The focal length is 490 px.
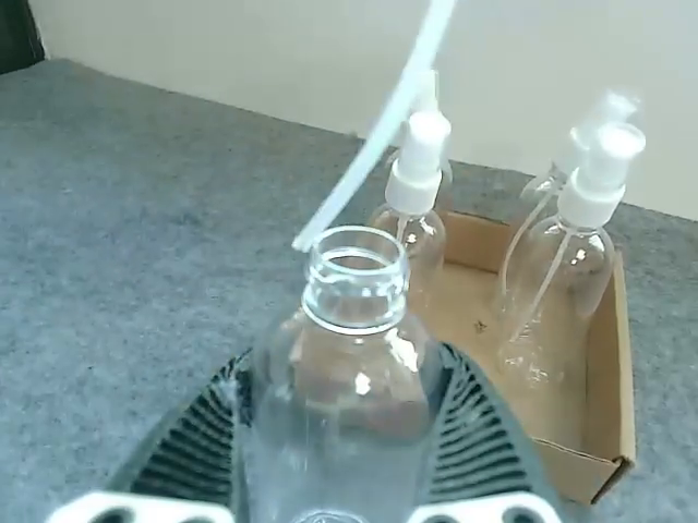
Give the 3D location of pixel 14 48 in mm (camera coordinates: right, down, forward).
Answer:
(-454, -279, 638)

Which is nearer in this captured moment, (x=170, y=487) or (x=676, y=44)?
(x=170, y=487)

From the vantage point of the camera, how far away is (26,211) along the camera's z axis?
0.388 metres

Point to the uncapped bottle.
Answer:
[351, 376]

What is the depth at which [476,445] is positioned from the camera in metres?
0.090

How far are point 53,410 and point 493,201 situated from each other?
1.139 feet

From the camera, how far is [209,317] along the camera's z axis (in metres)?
0.306

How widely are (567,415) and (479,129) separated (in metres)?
0.282

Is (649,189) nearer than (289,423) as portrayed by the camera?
No

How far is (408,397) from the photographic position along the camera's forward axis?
10.6 centimetres

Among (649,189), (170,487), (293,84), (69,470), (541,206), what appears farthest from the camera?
(293,84)

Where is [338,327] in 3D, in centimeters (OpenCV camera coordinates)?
(-0.5, 1.5, 11.0)

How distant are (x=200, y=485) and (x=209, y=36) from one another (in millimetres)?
553

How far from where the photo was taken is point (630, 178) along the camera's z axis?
1.375 feet

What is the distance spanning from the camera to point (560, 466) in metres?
0.212

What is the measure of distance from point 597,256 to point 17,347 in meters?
0.313

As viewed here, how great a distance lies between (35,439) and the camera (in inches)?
9.39

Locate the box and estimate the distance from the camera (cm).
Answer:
(477, 300), 32.7 cm

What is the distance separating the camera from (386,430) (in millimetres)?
106
